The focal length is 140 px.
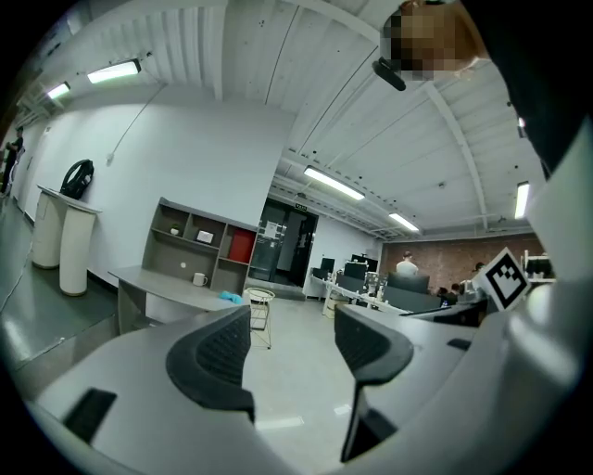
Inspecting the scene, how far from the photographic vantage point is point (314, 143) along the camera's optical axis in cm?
198.6

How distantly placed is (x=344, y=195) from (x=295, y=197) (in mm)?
1240

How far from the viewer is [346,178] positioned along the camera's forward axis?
2656 millimetres

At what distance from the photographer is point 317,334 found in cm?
201.4

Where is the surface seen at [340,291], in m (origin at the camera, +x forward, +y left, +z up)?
(2.675, -0.892, -1.122)

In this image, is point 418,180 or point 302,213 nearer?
point 418,180

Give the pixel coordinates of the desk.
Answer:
(161,286)

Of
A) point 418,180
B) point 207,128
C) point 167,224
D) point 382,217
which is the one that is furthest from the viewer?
point 382,217

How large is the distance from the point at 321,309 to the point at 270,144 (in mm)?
3711

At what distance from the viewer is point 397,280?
1.790 metres

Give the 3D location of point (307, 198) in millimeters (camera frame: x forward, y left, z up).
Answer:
(4023, -304, 1148)

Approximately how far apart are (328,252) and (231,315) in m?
4.561

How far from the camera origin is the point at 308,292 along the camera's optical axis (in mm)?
4148

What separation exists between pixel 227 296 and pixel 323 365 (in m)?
1.380

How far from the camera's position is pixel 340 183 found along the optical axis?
7.007 ft

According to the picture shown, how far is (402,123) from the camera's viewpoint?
3.865 ft

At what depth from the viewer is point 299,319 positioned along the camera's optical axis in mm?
2486
